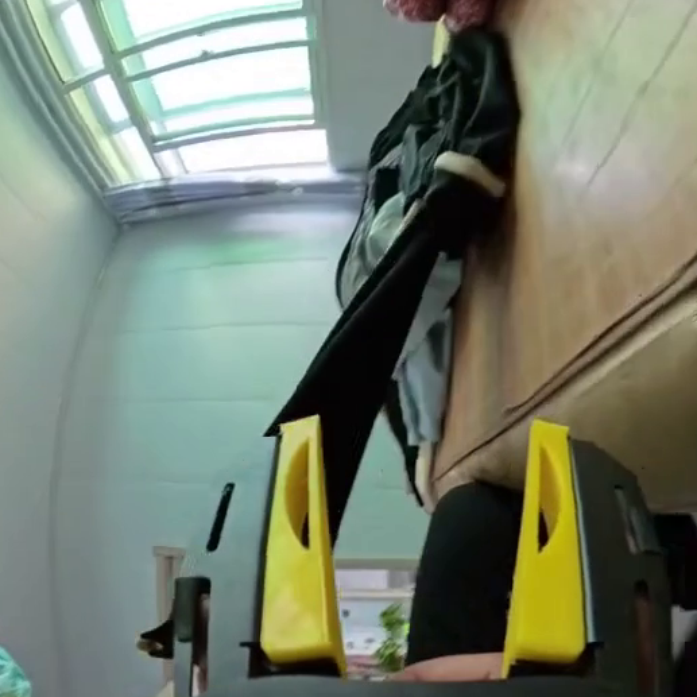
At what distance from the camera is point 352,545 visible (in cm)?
239.4

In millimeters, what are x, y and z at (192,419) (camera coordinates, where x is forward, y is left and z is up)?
(2872, 1255, -510)

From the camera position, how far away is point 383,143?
1233 millimetres

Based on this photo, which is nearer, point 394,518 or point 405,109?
point 405,109

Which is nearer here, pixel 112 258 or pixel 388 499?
pixel 388 499

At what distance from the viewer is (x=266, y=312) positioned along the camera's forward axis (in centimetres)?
313.0

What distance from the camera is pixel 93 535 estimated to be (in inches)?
105.70

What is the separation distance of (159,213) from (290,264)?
5.528 feet

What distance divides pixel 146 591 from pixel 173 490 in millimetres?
885

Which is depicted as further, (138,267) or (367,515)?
(138,267)

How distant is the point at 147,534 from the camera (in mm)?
2605

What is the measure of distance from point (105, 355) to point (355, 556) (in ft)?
9.473

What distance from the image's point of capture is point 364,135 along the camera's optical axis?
283.9 centimetres

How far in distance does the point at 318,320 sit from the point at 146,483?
191.7 centimetres

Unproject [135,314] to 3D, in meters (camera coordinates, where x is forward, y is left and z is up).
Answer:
(3.373, 2.016, 0.393)

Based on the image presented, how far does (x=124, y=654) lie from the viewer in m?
2.207

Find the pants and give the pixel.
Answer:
(372,345)

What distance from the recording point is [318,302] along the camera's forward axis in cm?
309.2
